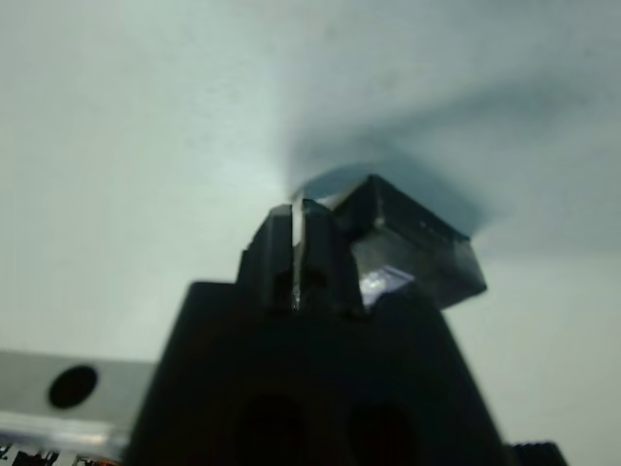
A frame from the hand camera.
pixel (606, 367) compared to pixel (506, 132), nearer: pixel (506, 132)
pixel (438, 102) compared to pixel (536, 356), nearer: pixel (438, 102)
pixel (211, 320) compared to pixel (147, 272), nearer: pixel (211, 320)
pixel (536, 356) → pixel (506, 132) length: 8 inches
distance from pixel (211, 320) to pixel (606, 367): 13 inches
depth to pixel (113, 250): 7 inches
